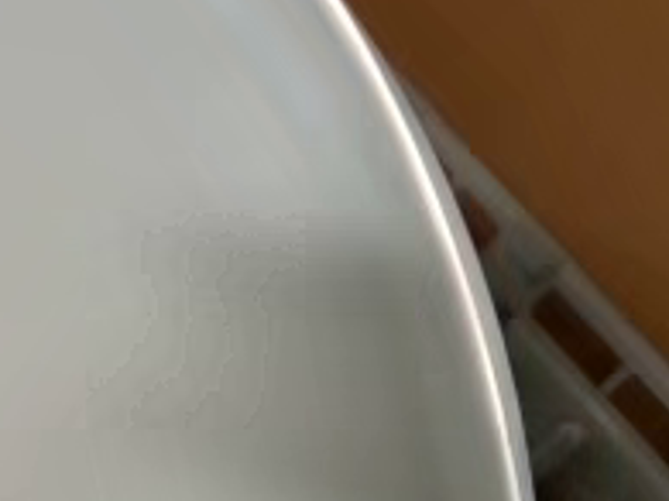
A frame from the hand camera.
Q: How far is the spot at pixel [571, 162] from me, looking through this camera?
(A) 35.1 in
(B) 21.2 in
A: (B)
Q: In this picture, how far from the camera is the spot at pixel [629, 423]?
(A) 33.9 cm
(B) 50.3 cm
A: (B)
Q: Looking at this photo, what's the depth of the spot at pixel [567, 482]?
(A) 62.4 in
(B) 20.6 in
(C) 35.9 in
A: (B)
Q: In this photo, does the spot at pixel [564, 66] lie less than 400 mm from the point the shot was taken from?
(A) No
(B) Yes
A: (A)
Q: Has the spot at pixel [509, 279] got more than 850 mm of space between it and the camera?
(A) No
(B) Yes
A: (A)
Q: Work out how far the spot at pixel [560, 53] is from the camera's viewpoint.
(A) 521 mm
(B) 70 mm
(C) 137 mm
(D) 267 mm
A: (A)
